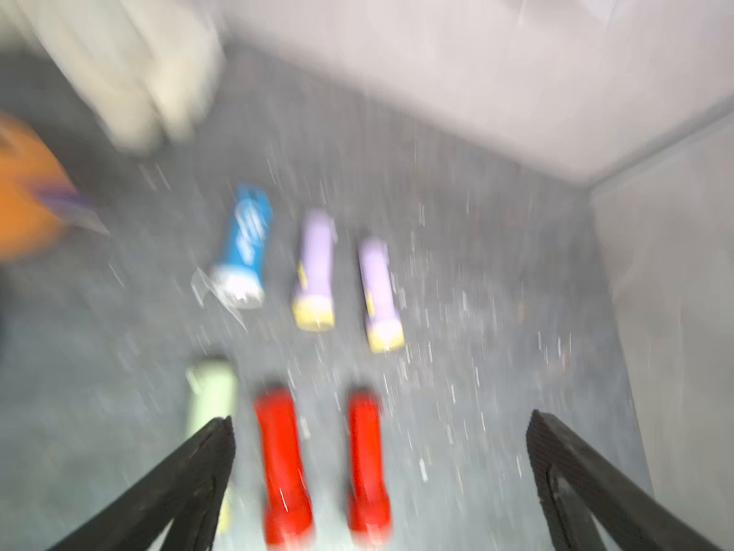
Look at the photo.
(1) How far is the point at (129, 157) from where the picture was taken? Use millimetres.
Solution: 371mm
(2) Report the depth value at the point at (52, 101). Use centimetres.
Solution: 35.7cm
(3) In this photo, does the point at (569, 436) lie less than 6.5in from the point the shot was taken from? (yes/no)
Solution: Yes
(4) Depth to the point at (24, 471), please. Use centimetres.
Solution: 27.4cm
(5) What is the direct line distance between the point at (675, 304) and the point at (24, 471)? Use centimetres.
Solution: 95.2cm
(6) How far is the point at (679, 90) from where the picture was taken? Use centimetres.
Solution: 50.7cm
